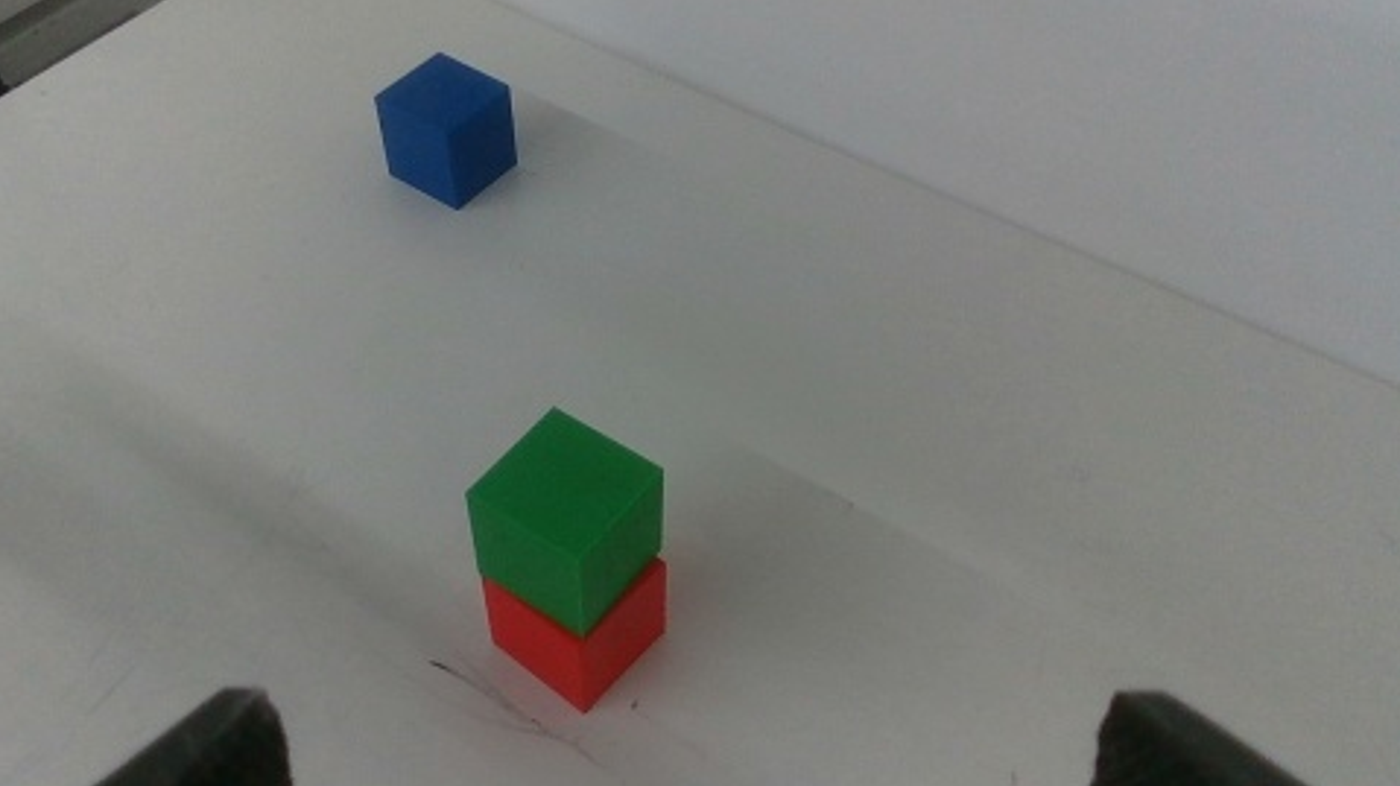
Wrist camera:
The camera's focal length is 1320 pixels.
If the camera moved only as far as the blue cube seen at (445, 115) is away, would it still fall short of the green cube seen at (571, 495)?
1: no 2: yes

1

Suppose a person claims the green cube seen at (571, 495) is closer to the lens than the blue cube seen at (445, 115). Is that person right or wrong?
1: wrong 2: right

2

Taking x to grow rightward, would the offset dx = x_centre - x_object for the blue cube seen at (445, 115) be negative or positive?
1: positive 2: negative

1

